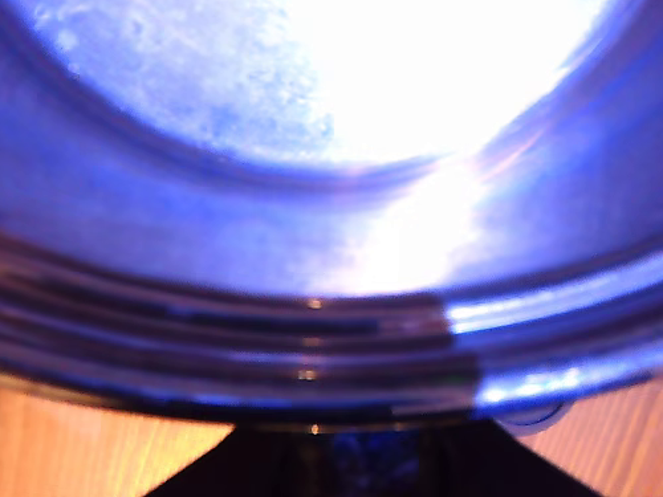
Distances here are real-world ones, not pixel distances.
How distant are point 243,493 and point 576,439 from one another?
17.4cm

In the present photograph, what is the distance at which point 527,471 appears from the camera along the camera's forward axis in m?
0.085

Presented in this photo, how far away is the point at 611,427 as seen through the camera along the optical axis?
21.8 centimetres

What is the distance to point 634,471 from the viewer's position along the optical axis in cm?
22.3

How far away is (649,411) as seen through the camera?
21.7 cm

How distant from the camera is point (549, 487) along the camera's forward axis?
3.14 inches

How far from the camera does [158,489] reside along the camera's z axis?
84mm

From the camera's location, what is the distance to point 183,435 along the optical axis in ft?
0.671

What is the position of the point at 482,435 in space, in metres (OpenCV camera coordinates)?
(0.024, 0.030, 0.096)

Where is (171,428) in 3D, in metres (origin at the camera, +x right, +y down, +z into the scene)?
(-0.054, 0.061, 0.204)

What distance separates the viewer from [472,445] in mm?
93

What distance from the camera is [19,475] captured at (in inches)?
8.12

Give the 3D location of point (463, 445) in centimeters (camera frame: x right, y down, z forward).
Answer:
(2.1, 3.1, 9.4)
